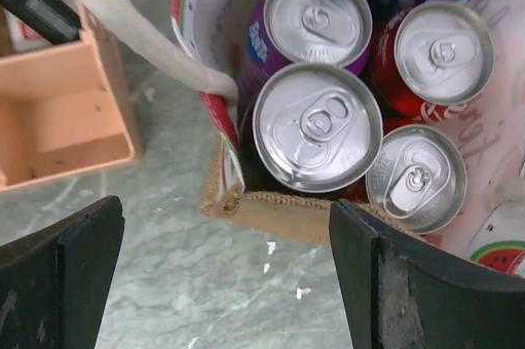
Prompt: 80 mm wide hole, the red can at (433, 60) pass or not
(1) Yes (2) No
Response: 1

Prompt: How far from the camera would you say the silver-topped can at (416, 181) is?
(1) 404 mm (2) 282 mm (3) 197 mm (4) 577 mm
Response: 3

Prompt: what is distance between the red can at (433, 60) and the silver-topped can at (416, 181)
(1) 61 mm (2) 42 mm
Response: 1

